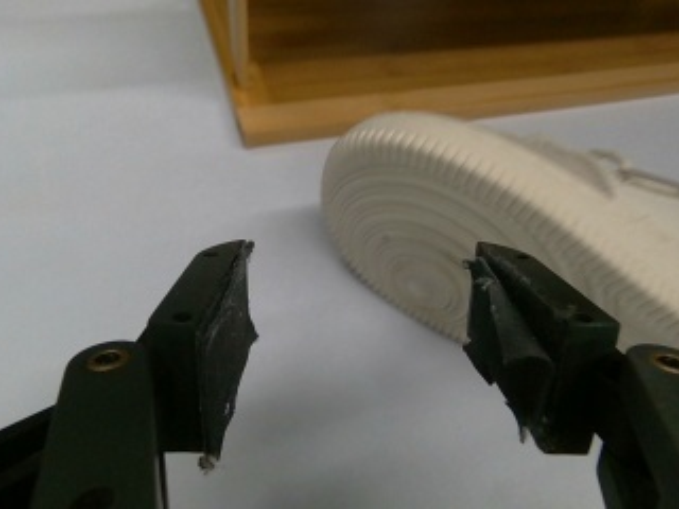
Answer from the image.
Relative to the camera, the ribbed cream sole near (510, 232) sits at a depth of 4.9 inches.
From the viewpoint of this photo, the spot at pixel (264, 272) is 7.1 inches away.
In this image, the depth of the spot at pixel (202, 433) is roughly 2.8 inches.
